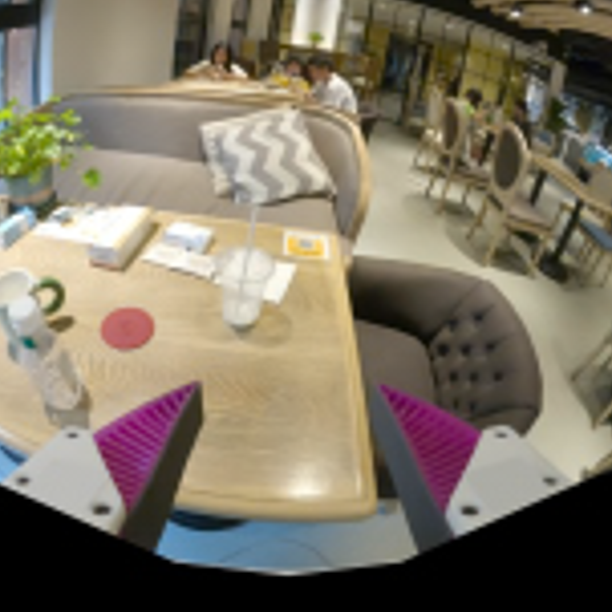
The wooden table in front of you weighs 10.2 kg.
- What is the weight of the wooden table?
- The wooden table weighs 10.2 kg.
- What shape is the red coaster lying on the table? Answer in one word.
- Round
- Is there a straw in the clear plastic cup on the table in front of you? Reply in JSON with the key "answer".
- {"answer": "yes"}
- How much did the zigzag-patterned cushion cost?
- I can't tell what the cushion cost from this photo.
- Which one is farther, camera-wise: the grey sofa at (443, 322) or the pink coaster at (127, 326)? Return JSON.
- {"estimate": "grey sofa"}
